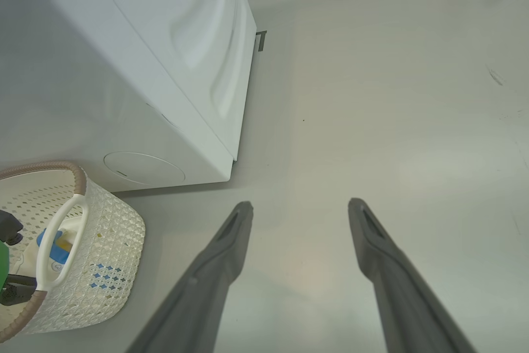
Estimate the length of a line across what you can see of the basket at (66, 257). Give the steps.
True size ≈ 21.2 cm
Edge pixels: (66, 162), (66, 329)
Apparent size = 329 - 162 = 167 px
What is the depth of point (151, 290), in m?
0.354
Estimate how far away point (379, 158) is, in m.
0.378
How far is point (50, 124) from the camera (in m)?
0.254
